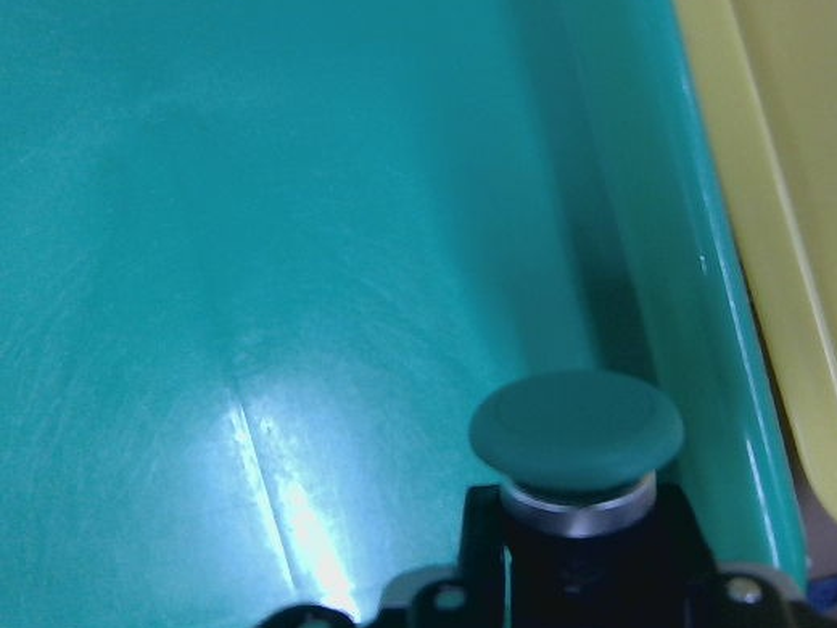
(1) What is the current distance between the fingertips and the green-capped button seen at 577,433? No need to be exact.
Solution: My estimate: 4 cm.
